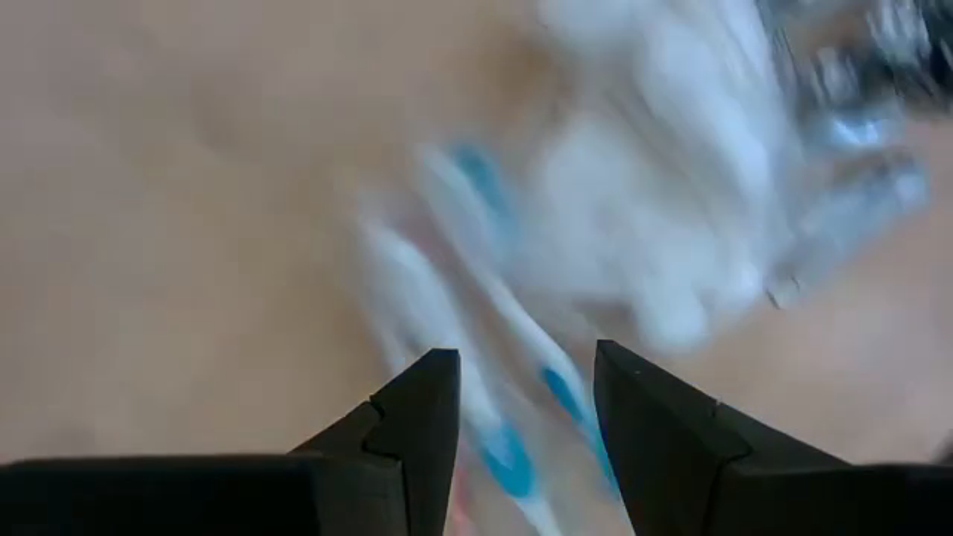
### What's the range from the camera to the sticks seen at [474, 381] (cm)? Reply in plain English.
Measured from the camera, the sticks seen at [474, 381] are 16.8 cm away.

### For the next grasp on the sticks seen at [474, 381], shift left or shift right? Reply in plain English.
From the hand's current position, the sticks seen at [474, 381] are to the left.

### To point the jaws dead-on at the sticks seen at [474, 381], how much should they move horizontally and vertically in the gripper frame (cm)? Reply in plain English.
The sideways and vertical offset from the gripper's axis to the sticks seen at [474, 381] is 1.2 cm to the left and 3.8 cm down.

